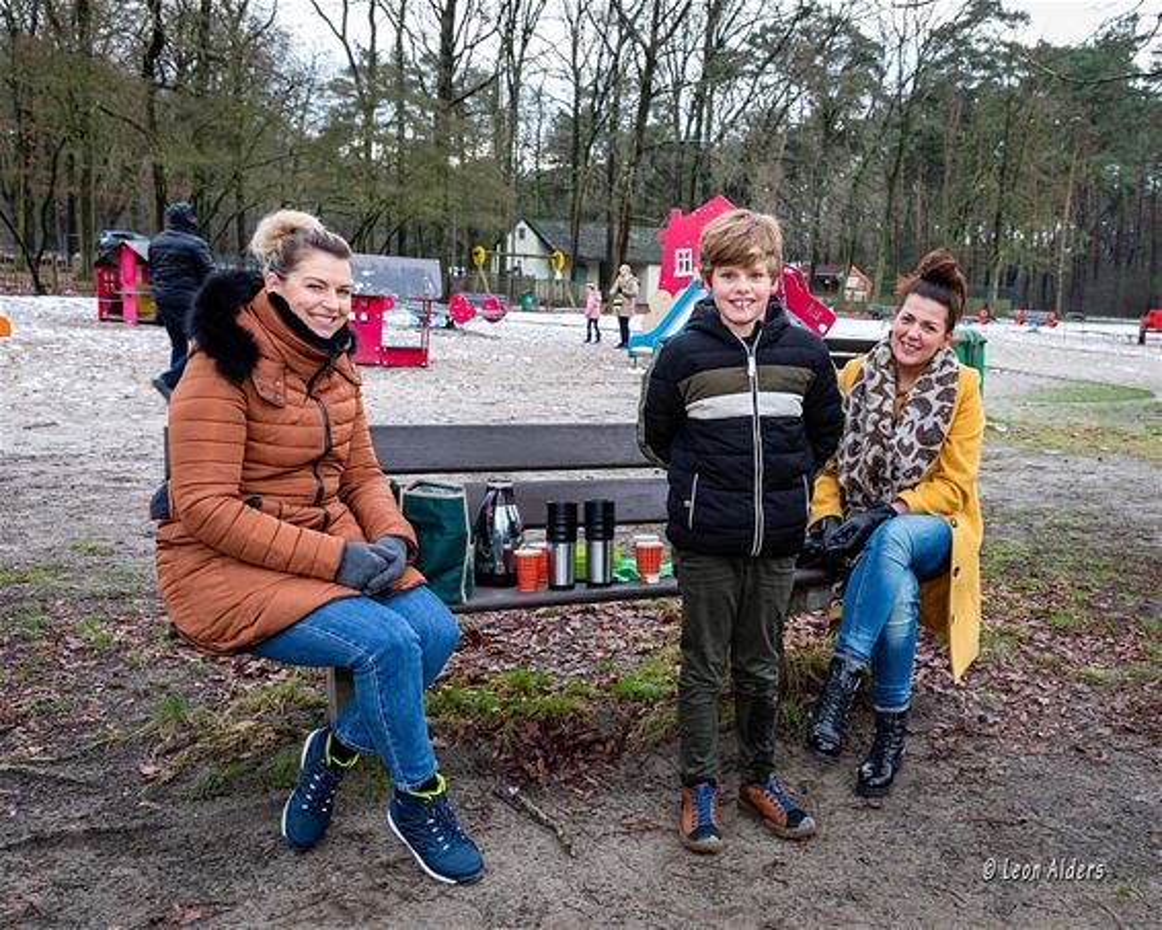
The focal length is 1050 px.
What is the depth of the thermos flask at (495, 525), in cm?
339.3
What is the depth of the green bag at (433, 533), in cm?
307.6
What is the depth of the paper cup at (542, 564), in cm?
336.3
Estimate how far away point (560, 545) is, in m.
3.312
